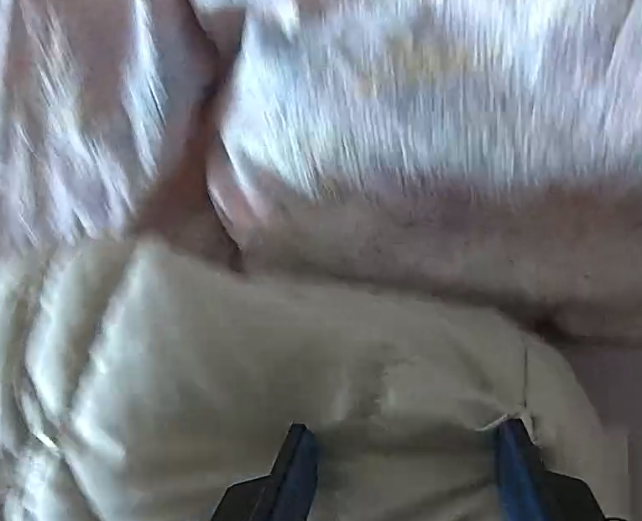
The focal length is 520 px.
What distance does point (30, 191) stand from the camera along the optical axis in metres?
0.273

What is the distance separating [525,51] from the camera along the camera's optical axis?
155mm

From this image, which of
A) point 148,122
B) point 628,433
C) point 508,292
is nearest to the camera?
point 628,433

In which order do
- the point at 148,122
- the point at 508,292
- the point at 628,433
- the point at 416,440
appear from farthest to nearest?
the point at 148,122 > the point at 508,292 > the point at 628,433 > the point at 416,440

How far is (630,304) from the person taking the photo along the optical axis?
17.8 cm

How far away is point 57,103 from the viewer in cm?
26.0

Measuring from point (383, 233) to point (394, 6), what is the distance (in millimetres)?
90

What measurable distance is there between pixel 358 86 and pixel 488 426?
0.138 meters

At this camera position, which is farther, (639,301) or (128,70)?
(128,70)

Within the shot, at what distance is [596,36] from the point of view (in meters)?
0.140

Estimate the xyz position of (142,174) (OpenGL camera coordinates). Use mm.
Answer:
(-92, 44, -250)

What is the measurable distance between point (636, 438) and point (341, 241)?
0.135 m

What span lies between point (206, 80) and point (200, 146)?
0.109 ft

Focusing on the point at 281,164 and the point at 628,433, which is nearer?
the point at 628,433

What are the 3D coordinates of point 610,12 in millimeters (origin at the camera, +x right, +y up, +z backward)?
(90, 85, -135)

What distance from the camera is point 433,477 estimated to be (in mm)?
103

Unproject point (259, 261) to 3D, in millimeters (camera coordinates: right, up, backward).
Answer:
(-27, 0, -225)

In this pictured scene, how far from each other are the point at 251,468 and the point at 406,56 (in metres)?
0.151

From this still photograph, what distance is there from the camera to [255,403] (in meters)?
0.119

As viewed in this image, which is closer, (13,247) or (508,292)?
(508,292)

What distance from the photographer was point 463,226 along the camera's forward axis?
7.41 inches

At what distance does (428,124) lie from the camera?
18.0cm

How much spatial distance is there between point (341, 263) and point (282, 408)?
0.099 m
